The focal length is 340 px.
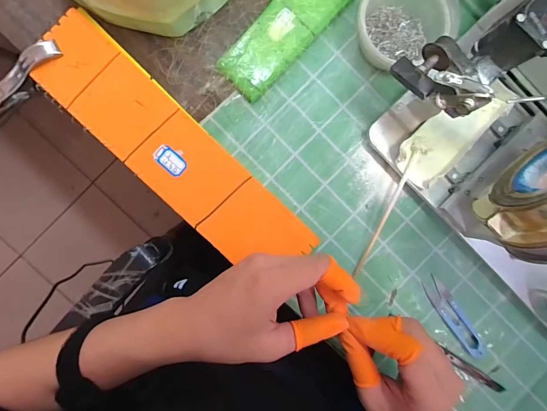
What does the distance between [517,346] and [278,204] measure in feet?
1.079

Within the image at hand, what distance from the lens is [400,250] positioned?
15.34 inches

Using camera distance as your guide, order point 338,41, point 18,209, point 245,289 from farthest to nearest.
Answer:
point 18,209
point 338,41
point 245,289

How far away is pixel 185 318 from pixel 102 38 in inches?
11.41

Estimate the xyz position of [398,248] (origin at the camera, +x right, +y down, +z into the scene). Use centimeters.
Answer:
(14.3, 4.9, 39.0)

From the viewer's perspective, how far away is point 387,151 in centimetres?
36.6

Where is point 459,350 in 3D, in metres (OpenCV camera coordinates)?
(0.213, 0.166, 0.389)

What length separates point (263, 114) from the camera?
1.244 feet

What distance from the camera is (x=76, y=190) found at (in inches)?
40.21

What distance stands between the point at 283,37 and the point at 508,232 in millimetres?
284

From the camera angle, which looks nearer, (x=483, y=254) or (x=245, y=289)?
(x=245, y=289)

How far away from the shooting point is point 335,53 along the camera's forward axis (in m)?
0.383

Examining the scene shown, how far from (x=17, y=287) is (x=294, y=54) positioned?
3.570ft

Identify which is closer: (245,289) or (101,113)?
(245,289)

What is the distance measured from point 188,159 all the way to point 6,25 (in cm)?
24.3

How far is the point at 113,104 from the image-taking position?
1.134ft

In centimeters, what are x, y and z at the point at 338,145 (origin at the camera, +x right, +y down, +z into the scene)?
(7.4, -6.8, 38.5)

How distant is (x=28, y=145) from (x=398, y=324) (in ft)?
3.626

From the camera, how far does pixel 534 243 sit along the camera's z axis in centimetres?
23.3

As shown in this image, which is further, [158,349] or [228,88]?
[228,88]

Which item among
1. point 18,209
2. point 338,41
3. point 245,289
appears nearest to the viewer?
point 245,289

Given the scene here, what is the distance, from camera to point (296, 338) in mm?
268

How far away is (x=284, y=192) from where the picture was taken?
1.252 feet
